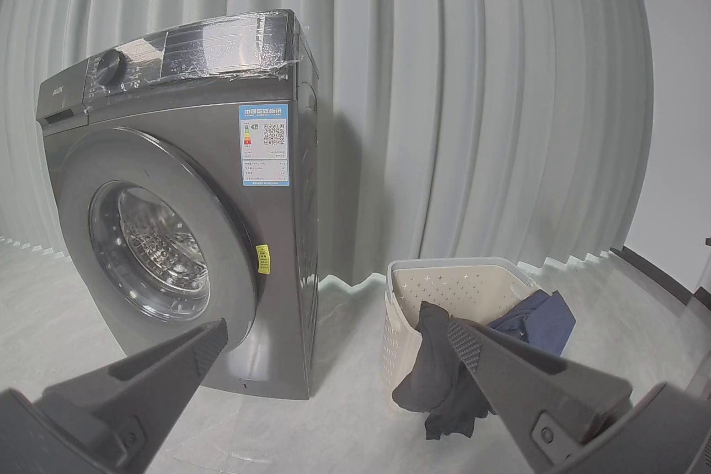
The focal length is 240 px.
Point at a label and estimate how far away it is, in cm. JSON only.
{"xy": [263, 146], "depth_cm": 30.5}
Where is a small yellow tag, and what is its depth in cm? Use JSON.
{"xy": [263, 259], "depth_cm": 36.3}
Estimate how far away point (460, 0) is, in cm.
65.5
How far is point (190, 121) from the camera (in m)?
0.291
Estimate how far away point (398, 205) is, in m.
0.933
